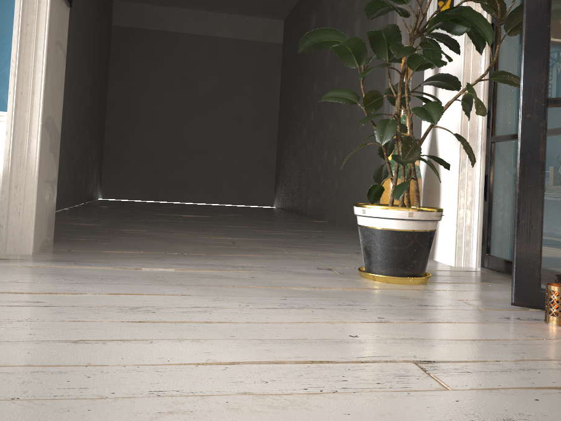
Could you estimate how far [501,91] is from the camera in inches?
102

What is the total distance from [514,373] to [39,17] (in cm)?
221

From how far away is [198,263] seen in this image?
2316 millimetres

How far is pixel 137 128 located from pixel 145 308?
7.08 m

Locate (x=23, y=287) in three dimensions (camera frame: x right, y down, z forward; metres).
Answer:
(-0.77, 0.23, 1.66)

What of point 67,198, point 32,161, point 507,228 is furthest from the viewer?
point 67,198

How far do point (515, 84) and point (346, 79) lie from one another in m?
3.38

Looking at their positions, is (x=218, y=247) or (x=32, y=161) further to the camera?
(x=218, y=247)

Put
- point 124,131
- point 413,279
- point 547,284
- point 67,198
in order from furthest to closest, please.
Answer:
point 124,131 → point 67,198 → point 413,279 → point 547,284

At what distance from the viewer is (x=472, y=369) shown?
3.74ft

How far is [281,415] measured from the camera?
855 millimetres

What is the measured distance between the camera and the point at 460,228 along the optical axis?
8.89 ft

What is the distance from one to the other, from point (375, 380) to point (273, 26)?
8.14m

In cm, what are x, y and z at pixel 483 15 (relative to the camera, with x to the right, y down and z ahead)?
(102, -98, 266)

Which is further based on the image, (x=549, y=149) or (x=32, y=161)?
(x=32, y=161)

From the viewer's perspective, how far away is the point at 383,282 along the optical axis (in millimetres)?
2122

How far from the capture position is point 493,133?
105 inches

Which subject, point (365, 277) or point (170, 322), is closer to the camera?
point (170, 322)

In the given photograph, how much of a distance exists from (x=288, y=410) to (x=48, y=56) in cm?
201

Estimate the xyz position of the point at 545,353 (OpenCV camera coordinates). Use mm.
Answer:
(614, 328, 1286)

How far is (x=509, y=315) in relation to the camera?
5.45 feet

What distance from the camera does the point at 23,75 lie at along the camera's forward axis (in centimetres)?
226

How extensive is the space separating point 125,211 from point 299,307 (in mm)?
4160
